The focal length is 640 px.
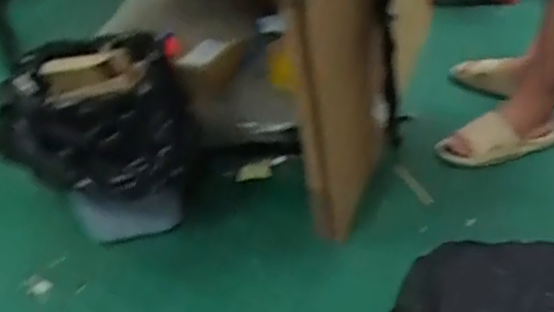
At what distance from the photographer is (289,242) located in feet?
4.569

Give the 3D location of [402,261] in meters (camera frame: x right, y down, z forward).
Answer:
(0.257, 0.216, 1.313)

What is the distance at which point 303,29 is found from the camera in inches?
52.07

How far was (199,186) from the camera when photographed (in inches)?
54.06

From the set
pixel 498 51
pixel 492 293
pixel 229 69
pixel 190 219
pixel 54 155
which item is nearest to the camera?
pixel 492 293

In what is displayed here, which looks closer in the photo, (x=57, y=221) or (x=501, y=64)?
(x=57, y=221)

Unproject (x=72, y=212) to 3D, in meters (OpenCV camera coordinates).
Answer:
(-0.459, 0.126, 1.429)

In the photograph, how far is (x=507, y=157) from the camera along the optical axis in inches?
58.42

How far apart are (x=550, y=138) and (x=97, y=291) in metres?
1.049

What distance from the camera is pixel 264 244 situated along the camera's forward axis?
1425 millimetres

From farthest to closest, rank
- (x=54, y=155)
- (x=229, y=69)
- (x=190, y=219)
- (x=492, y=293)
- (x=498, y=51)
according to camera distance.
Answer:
(x=498, y=51) → (x=229, y=69) → (x=190, y=219) → (x=54, y=155) → (x=492, y=293)

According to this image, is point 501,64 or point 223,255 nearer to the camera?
point 223,255

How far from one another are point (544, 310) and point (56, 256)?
1046mm

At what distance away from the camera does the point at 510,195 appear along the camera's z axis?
1.567m

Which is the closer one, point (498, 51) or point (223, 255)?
point (223, 255)

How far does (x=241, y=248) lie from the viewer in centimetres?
143.3

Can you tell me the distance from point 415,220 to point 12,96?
862mm

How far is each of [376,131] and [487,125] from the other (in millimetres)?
258

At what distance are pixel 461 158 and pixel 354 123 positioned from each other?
10.31 inches

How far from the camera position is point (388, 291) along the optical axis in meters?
1.294

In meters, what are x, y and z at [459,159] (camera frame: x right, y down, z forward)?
(0.427, 0.009, 1.512)

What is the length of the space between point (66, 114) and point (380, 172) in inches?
26.43

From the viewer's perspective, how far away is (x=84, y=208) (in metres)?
1.411
